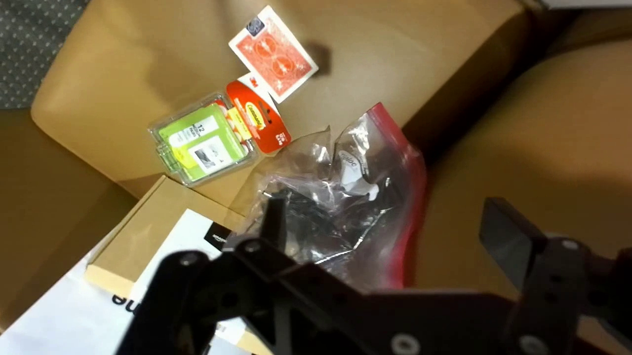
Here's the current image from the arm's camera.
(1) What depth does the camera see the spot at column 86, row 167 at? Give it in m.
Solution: 0.545 meters.
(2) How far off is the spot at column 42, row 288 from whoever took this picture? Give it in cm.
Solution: 38.8 centimeters.
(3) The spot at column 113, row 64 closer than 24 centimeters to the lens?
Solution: Nope.
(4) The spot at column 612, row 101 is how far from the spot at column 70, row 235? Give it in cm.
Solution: 58.7 centimeters.
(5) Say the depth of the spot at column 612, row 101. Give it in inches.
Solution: 11.8 inches.
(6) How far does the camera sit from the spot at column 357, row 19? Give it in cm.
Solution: 44.9 centimeters.
